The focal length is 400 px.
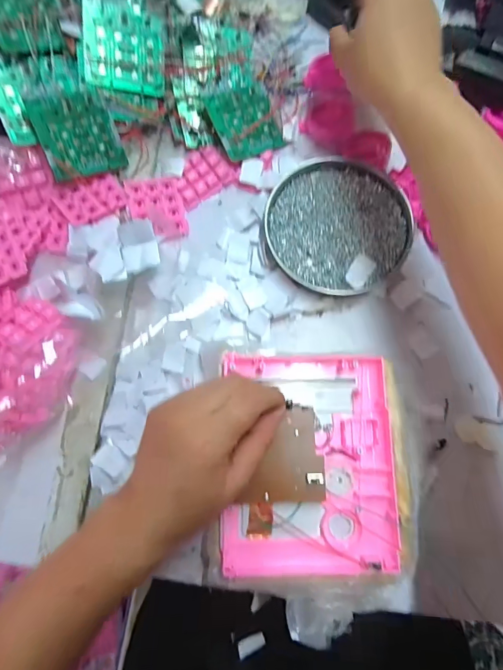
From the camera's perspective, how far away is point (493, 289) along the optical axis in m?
0.24

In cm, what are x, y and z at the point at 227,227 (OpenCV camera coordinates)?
(-2.3, -10.6, 39.2)

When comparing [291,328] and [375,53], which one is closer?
[375,53]

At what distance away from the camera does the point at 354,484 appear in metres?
0.32

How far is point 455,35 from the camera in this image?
0.41 m

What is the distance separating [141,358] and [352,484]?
0.694 feet

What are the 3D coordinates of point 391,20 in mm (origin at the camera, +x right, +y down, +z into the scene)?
(101, -229, 288)

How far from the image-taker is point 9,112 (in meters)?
0.34

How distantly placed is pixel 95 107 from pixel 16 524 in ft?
1.23

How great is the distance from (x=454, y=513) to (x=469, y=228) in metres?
0.24

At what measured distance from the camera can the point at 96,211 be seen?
366 mm

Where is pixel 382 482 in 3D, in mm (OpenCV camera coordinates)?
(103, 116, 313)

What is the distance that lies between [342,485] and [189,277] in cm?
22.9

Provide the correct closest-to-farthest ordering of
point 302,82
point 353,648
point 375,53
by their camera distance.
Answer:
point 375,53 < point 353,648 < point 302,82

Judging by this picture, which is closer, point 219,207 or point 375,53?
point 375,53

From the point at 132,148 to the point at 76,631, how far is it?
0.40m

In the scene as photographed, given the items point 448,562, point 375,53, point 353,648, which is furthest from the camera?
point 353,648

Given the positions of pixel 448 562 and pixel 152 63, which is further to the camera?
pixel 152 63

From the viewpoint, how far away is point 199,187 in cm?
39.3

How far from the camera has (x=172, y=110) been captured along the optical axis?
393 mm

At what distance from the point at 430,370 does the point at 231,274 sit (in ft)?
0.68

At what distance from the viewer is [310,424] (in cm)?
31.7

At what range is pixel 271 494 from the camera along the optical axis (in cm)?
30.9
